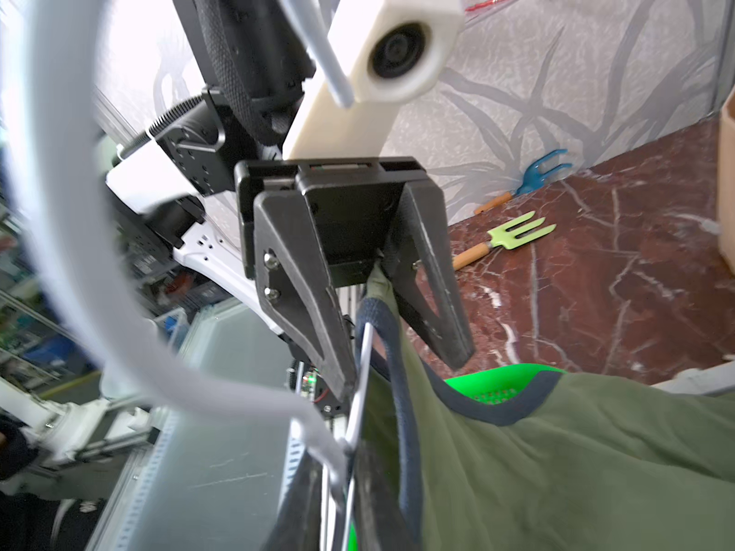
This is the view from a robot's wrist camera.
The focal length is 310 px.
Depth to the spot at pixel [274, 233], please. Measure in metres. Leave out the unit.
0.117
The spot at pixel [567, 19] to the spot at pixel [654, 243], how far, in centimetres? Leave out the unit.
36.3
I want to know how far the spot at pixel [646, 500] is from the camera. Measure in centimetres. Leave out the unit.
22.6
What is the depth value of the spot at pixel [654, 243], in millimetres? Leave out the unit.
477
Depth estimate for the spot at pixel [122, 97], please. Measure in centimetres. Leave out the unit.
56.8
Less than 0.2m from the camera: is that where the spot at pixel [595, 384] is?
no
